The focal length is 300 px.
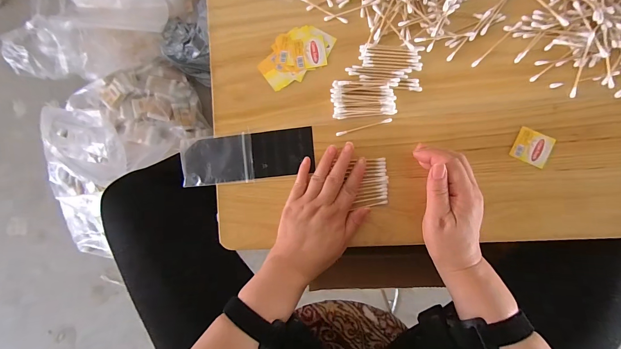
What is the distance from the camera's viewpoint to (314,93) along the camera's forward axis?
0.395m

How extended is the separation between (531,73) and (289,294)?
393 millimetres

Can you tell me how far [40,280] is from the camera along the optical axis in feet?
3.581

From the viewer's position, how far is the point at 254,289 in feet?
1.112

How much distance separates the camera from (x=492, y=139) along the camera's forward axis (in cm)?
37.9

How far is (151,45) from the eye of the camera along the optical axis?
94.4 cm

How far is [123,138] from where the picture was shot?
0.851 m

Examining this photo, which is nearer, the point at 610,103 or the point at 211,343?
the point at 211,343

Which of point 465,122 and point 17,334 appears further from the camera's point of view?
point 17,334

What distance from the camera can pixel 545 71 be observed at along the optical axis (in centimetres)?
36.6

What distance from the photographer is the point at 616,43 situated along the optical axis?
350 mm

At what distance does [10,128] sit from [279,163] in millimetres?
1217

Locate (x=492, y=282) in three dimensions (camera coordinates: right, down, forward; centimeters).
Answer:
(18.8, 11.1, 31.0)

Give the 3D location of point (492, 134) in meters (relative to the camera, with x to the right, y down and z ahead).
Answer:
(0.230, -0.050, 0.378)

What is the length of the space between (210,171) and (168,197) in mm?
263

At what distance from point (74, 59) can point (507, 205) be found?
1.102m

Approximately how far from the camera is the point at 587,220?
370 millimetres

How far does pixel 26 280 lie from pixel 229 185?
3.955 ft

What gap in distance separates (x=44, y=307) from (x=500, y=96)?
152.5cm

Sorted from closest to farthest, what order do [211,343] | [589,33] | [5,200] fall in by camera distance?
[211,343], [589,33], [5,200]

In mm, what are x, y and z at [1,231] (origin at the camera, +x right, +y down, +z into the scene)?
(-1088, 201, 1056)

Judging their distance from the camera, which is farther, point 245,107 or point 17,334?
point 17,334

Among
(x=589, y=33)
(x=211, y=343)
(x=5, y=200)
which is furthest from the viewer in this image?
(x=5, y=200)
